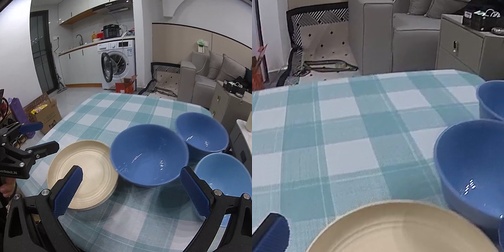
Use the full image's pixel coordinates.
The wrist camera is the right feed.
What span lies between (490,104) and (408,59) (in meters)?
1.214

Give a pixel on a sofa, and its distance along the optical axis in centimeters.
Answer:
[415, 42], 150.5 centimeters

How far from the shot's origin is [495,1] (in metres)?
1.574

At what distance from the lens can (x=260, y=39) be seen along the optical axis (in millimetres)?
1516

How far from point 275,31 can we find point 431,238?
1.650 meters

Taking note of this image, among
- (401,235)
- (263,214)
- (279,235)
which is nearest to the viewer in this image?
(279,235)

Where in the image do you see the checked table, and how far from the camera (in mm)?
(323,132), 448 mm

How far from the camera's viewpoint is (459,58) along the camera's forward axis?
1156 millimetres

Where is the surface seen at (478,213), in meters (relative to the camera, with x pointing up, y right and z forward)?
(-0.081, 0.093, 0.209)

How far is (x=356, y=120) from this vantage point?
1.560 feet

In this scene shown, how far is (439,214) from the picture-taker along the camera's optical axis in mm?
258

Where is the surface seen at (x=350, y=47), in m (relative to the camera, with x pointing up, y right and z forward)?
(0.673, -0.237, 2.067)

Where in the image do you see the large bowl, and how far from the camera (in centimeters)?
[499, 175], 31.9 centimeters

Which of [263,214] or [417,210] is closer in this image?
[417,210]

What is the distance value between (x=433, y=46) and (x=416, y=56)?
0.133 metres

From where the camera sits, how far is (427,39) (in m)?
1.508

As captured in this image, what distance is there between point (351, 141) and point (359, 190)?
0.110 metres

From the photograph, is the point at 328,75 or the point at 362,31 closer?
the point at 362,31

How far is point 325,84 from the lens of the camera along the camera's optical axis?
605 mm

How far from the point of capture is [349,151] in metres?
0.406
